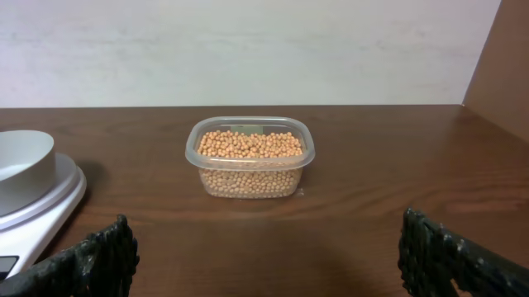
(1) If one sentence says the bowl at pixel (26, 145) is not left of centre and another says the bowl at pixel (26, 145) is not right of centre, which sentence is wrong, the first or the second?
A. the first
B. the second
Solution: A.
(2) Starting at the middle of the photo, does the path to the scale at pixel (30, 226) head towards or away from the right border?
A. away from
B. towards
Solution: A.
